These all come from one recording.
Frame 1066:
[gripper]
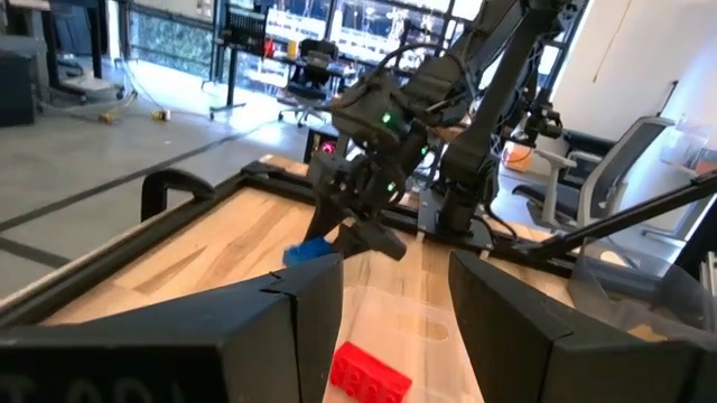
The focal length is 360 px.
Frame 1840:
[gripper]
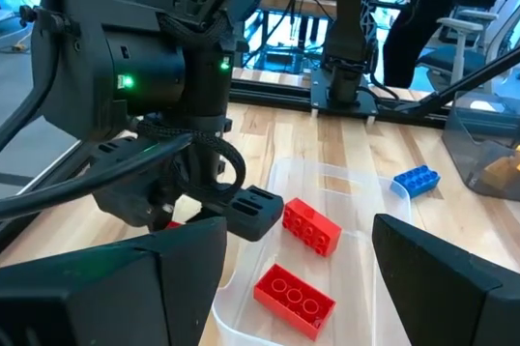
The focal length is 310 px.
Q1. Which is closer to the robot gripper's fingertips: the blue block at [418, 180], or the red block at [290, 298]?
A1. red block

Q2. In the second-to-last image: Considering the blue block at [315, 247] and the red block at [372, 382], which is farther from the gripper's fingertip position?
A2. blue block

